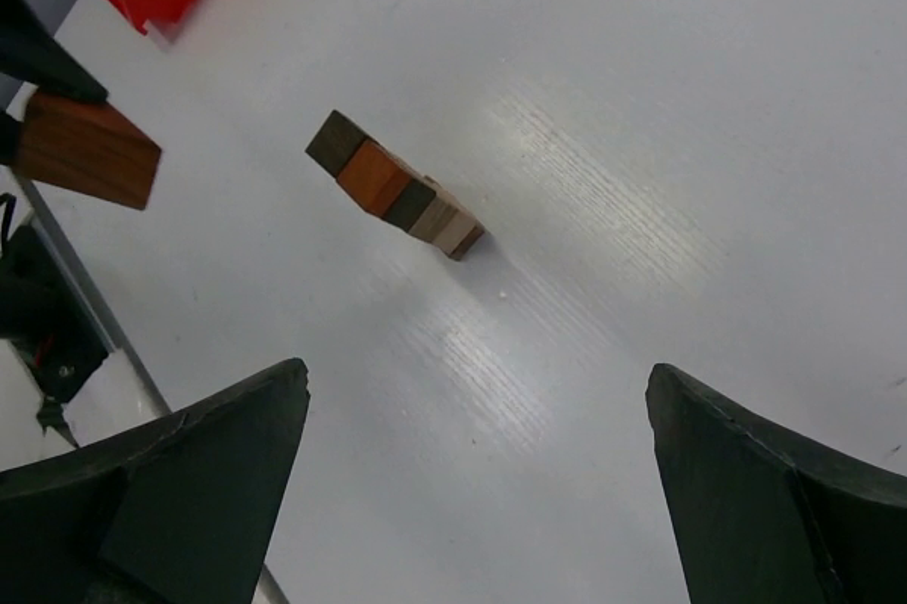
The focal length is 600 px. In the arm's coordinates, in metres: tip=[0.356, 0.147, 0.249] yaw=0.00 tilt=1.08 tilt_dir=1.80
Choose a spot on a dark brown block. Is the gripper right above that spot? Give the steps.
Dark brown block: at (85, 149)
Going straight down, the gripper lands at: (638, 387)
Gap right in the image ≈ -0.149 m
Gap up in the image ≈ 0.080 m
Image right, in the arm's axes = (cos(yaw), sin(yaw)) = (cos(0.00), sin(0.00)) = (1.000, 0.000)
Image up, in the arm's axes = (-sin(yaw), cos(yaw)) = (0.000, 1.000)
Move = gap right · image right + gap up · image up = -0.149 · (1.000, 0.000) + 0.080 · (0.000, 1.000) = (-0.149, 0.080) m
Target = tip + move = (0.356, 0.147) + (-0.149, 0.080) = (0.207, 0.227) m
Length of the move = √((-0.149)² + 0.080²) = 0.169 m
Lined up (within 0.02 m)? 0.169 ≥ 0.02, so no
